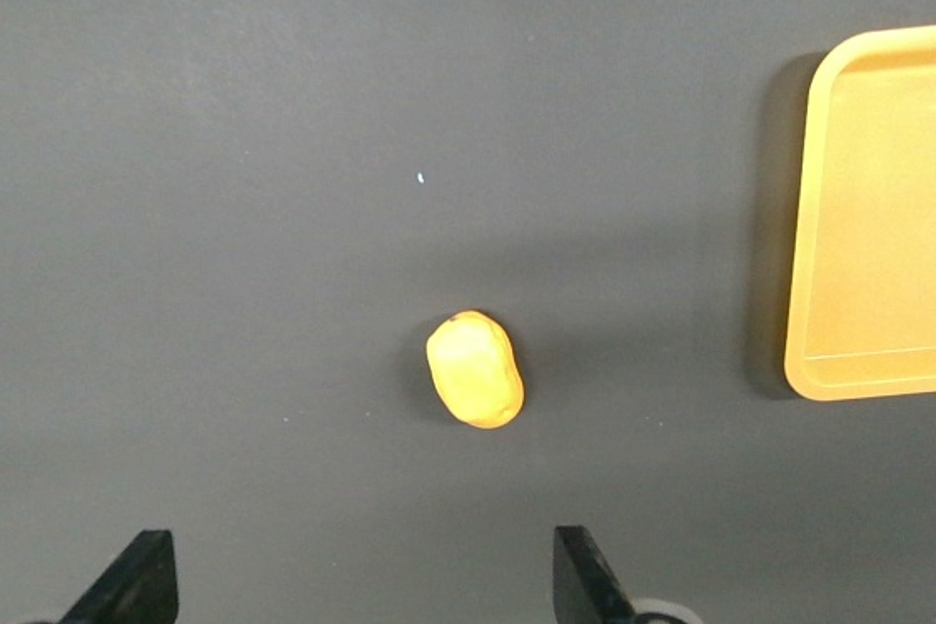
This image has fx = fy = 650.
Sideways, where's the potato compared to the fingertips?
A: right by 59 millimeters B: left by 59 millimeters
A
Tell me the along-axis distance from the gripper's tips to the potato.
A: 309 millimeters B: 173 millimeters C: 551 millimeters
A
